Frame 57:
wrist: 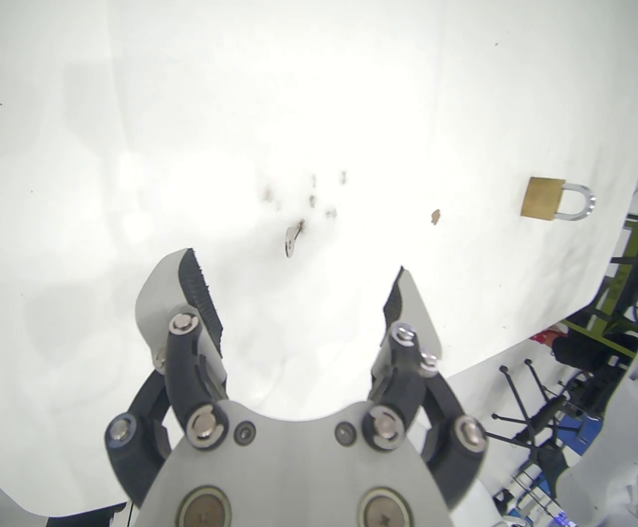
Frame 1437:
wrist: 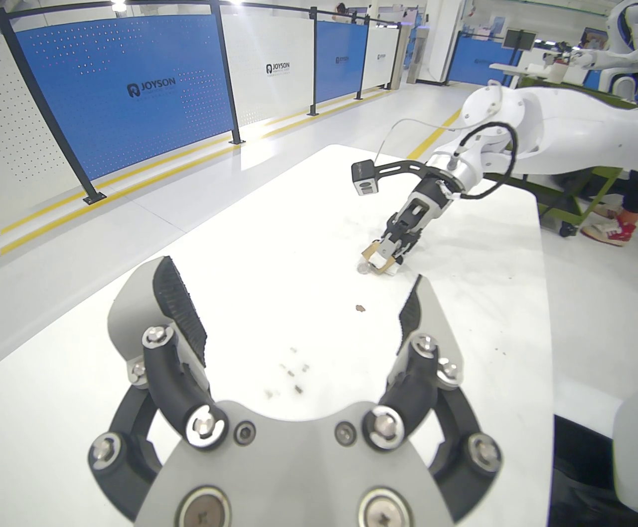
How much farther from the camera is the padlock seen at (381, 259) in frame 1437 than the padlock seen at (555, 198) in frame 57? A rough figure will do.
128 mm
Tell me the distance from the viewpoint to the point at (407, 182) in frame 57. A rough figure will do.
approx. 193 mm
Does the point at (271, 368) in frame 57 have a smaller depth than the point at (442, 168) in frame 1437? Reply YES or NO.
YES
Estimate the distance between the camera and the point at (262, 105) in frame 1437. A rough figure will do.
approx. 2541 mm
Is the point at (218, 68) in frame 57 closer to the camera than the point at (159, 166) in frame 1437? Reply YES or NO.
YES
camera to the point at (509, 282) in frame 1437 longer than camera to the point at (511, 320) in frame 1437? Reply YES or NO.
YES
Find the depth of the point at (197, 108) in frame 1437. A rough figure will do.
approx. 2016 mm
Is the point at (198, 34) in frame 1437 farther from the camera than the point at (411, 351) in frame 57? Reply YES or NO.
YES
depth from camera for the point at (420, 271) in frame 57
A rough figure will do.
approx. 238 mm
